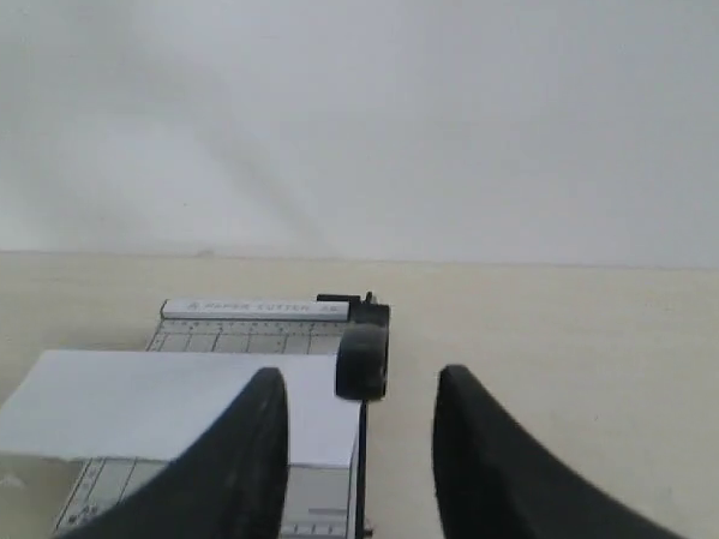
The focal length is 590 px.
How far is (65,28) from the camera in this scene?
1.715 ft

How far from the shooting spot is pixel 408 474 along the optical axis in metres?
0.425

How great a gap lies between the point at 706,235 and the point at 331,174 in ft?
1.273

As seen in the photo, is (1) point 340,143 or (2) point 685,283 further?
(2) point 685,283

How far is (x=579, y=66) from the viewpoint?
1.679 ft

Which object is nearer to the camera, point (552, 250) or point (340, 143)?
point (340, 143)

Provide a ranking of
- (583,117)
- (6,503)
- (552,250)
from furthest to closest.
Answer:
(552,250) → (583,117) → (6,503)

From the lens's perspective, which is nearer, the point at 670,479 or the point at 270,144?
the point at 670,479

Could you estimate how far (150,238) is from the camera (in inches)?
25.90

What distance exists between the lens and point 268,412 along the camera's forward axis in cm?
9.6

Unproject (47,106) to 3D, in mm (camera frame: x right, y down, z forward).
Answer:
(-299, -157, 569)

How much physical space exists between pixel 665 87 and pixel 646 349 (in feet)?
0.762

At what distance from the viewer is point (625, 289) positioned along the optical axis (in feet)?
1.987

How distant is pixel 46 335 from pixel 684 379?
565 millimetres

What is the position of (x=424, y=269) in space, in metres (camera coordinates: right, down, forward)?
(0.071, 0.000, 0.642)

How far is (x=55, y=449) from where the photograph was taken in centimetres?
40.1

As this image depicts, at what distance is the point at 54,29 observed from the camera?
0.523 meters

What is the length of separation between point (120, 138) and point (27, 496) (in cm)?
33.1

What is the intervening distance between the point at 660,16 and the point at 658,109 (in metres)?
0.083

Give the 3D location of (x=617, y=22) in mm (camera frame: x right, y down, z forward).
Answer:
(214, -206, 488)

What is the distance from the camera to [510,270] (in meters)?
0.638

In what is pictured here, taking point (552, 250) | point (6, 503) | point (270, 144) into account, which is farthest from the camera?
point (552, 250)

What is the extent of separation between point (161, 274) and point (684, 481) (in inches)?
20.12
